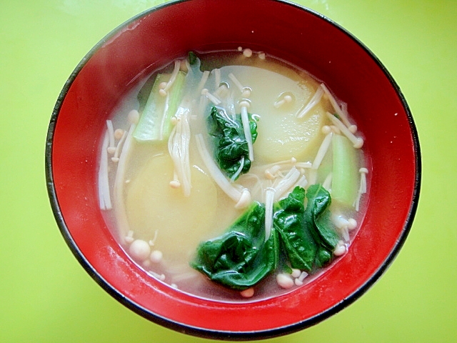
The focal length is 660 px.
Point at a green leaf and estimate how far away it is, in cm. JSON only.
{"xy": [240, 252], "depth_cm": 20.1}
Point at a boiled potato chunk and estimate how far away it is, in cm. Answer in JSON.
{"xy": [171, 210], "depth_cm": 20.7}
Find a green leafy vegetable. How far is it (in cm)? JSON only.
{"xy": [262, 253], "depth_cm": 20.4}
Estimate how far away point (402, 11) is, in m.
0.236
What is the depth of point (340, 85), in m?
0.220
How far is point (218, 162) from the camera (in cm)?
21.2
